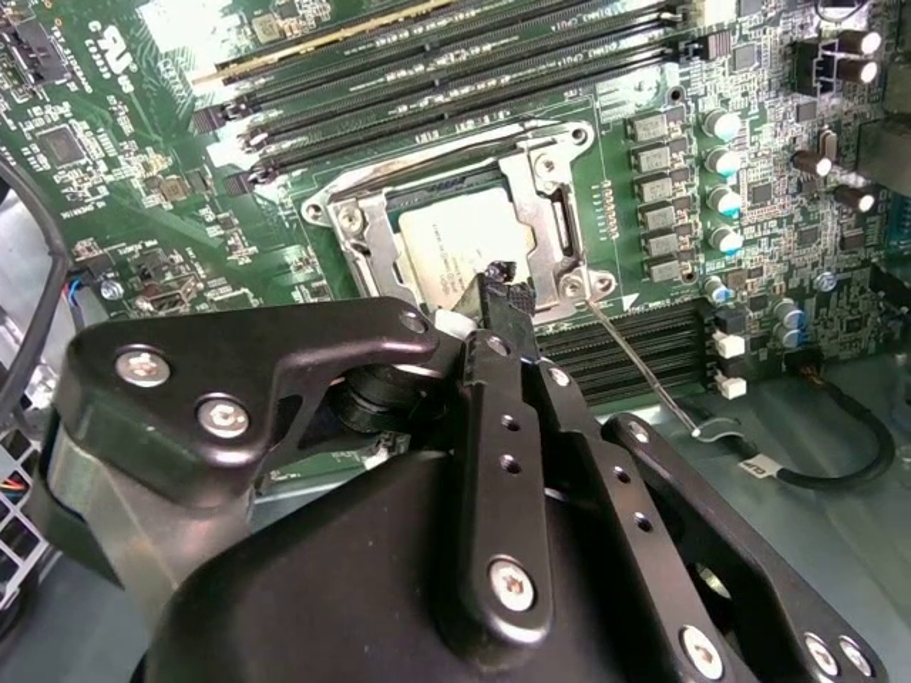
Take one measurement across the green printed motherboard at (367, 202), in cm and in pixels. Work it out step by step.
True size: about 29.6 cm
Edges: (53, 202), (888, 202)
Size in pixels = 888 - 53 = 835 px
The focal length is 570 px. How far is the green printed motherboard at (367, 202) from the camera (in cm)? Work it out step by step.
Depth = focal length * true size / size in pixels = 570 * 29.6 / 835 = 20.2 cm
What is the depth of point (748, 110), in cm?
18.2
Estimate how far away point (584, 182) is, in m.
0.194
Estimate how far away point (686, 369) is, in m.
0.230
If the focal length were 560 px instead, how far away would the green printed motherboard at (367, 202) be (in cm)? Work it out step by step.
Depth = focal length * true size / size in pixels = 560 * 29.6 / 835 = 19.9 cm
